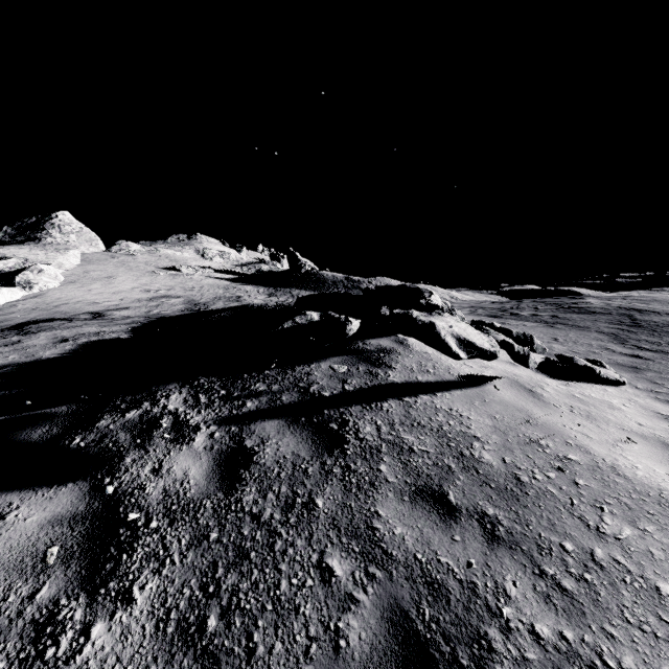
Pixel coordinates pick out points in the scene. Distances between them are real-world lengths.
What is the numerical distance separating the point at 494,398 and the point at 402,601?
9.93 ft

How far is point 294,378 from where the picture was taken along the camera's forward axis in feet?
16.8

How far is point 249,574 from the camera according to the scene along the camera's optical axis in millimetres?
2420

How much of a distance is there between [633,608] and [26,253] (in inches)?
1707

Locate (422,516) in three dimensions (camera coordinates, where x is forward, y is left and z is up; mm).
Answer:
(2818, -744, -1537)

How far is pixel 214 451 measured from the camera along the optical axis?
3.66 meters

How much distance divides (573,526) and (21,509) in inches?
176

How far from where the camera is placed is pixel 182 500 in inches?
119

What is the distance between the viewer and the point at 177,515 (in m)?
2.86

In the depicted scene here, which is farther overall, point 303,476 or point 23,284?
point 23,284

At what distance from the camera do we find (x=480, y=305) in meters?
24.3

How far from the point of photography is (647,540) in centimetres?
256

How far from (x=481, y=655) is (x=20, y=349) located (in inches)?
388

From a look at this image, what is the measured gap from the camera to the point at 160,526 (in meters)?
2.75

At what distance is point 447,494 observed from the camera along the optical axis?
9.91ft

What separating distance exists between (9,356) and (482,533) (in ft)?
29.9

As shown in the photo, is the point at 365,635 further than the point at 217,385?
No

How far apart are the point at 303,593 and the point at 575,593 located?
1827 millimetres

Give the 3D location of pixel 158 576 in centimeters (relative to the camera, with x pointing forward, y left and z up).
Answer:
(239, 126, -173)

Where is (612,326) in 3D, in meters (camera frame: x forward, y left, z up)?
(11.51, -9.55, 0.27)

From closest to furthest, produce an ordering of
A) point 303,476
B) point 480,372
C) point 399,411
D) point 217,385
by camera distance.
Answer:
point 303,476 → point 399,411 → point 217,385 → point 480,372

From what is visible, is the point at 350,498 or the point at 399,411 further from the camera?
the point at 399,411

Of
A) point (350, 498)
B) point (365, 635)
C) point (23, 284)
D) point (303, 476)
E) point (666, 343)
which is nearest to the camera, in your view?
point (365, 635)
